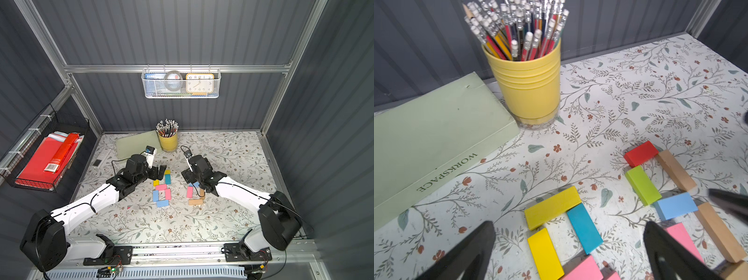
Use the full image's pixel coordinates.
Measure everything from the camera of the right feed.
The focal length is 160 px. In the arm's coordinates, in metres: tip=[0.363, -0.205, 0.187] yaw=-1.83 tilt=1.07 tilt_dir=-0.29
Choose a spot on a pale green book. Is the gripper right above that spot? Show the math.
Pale green book: pixel (424, 135)
Spot straight below the gripper: (563, 243)
Offset right in the picture ≈ -0.249 m
Offset up in the picture ≈ 0.152 m
Picture right, in the arm's axes = (cos(yaw), sin(yaw)) = (cos(-1.83), sin(-1.83)) = (-0.256, -0.967)
Picture up, in the arm's axes = (-sin(yaw), cos(yaw)) = (0.967, -0.256)
Move = offset right × picture right + offset up × picture up = -0.249 × (-0.256, -0.967) + 0.152 × (0.967, -0.256) = (0.211, 0.202) m
Target = tip + move = (0.363, -0.205) + (0.211, 0.202) = (0.574, -0.003) m
Distance to move = √(0.211² + 0.202²) = 0.292 m
Lined up (within 0.02 m)? 0.292 ≥ 0.02, so no
